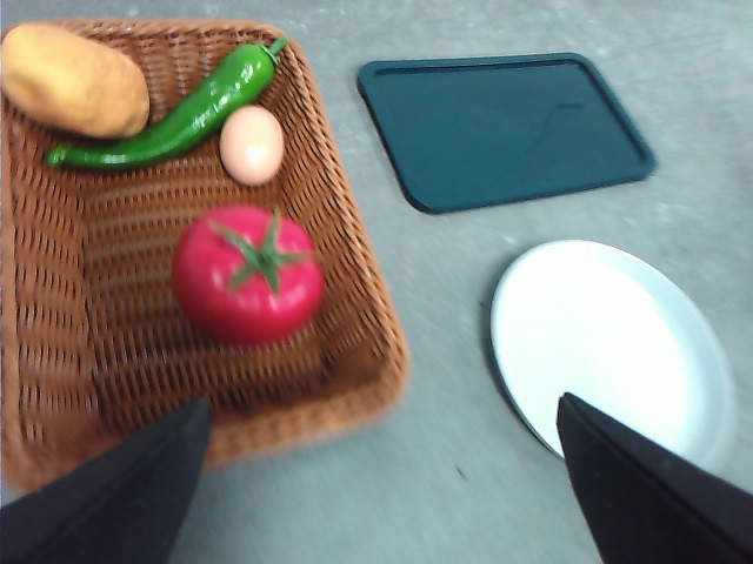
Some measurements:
Depth aside, aligning with the egg at pixel 252,145 needs a move of 8.9 cm left and 3.2 cm up.
The off-center distance of the orange-yellow oval fruit at pixel 73,82 from the gripper centerline is 17.3 cm left.
The alignment correction needed for the green chili pepper at pixel 177,118 in the gripper's own frame is 14.2 cm left and 4.8 cm up.
